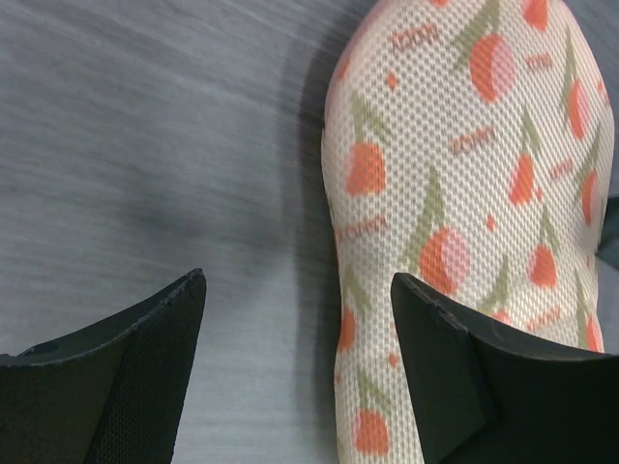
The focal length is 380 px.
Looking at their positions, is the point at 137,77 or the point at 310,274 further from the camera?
the point at 310,274

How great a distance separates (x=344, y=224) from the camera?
161mm

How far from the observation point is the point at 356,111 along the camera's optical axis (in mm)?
150

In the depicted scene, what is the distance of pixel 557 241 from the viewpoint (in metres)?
0.184

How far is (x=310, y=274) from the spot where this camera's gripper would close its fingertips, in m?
0.045

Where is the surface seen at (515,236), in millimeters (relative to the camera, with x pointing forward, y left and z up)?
(170, -92, -1)

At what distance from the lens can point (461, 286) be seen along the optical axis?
16.2cm

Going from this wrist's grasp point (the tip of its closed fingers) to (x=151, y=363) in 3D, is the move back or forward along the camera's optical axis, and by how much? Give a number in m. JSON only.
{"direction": "back", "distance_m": 0.054}

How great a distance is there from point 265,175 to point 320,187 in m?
0.029

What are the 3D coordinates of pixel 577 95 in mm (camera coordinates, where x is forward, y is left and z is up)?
(189, -134, 70)

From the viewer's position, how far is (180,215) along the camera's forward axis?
0.162m

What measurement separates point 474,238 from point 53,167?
0.556 ft

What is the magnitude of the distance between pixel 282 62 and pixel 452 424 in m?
0.155

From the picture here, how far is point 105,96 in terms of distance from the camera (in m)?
0.144

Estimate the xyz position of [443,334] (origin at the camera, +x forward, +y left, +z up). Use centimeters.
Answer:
(9.6, -3.4, -2.6)

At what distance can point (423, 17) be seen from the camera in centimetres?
15.1

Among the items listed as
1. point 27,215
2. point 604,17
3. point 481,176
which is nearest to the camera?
point 27,215

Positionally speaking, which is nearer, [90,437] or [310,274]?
[90,437]

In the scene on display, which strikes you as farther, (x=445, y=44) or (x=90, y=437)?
(x=445, y=44)

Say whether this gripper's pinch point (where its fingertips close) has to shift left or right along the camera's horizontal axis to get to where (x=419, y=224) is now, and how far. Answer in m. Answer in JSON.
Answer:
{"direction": "right", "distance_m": 0.048}

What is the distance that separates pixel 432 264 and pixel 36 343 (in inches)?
6.36

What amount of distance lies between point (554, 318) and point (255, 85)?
0.176 meters

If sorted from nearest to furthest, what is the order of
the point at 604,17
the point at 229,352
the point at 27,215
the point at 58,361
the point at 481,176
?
the point at 58,361 → the point at 27,215 → the point at 481,176 → the point at 229,352 → the point at 604,17

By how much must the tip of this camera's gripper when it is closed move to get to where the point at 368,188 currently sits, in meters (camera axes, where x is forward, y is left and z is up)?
(0.004, -0.026, 0.036)

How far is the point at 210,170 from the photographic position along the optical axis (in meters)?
0.165

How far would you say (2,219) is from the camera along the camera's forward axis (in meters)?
0.136

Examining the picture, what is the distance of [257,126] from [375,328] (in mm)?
104
